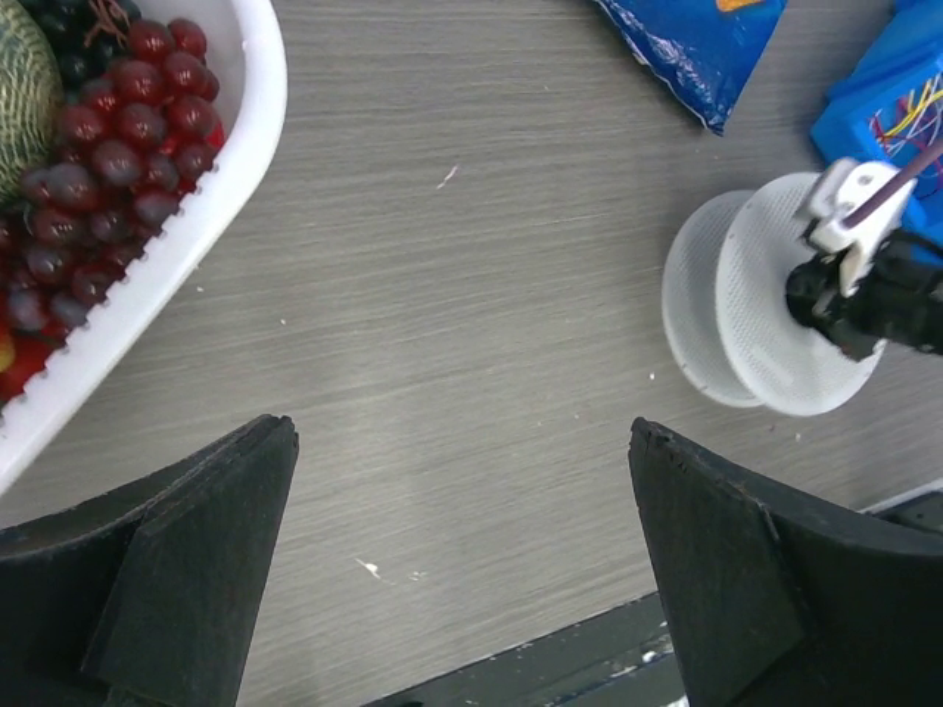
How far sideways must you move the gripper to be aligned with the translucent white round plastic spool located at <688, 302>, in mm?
Right: 187 millimeters.
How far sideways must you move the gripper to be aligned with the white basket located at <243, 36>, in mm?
Left: 94 millimeters.
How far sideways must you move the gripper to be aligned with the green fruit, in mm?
Left: 195 millimeters.
